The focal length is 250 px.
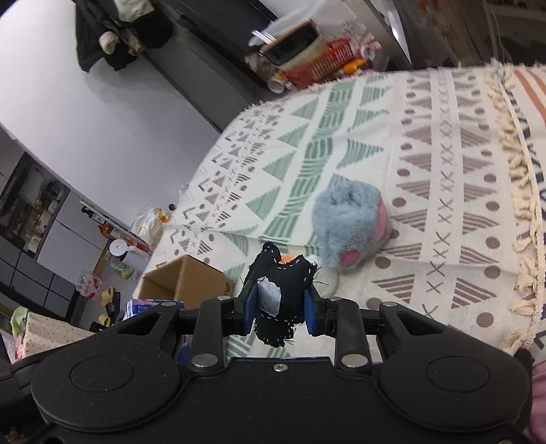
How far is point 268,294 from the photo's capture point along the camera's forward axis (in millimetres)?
130

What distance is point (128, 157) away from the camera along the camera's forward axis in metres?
1.310

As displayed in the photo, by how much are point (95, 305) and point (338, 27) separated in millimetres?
2692

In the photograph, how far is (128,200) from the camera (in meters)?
1.338

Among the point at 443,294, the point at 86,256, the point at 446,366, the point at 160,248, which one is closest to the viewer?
the point at 446,366

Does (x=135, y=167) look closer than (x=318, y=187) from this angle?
No

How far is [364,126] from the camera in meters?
0.381

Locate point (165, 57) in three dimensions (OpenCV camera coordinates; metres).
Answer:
(-0.666, -1.007, 1.225)

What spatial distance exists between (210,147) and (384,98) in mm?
1512

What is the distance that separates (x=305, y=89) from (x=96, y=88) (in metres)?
1.285

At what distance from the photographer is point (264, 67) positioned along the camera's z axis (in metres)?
0.729

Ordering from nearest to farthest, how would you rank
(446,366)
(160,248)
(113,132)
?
(446,366), (160,248), (113,132)

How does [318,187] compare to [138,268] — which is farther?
[138,268]

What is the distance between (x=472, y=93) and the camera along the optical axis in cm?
27.8

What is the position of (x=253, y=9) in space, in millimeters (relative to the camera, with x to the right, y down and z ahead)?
(-84, -824, 736)

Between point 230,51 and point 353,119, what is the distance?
0.520m

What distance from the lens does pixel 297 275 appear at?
0.134 metres

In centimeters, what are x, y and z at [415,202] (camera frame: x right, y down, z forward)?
(17.1, -2.4, 27.2)

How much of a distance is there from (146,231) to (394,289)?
1314 millimetres

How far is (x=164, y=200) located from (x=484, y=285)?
161.1 centimetres

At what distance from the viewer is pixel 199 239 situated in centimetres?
50.4

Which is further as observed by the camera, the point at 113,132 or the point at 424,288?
the point at 113,132

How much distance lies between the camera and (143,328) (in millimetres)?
77
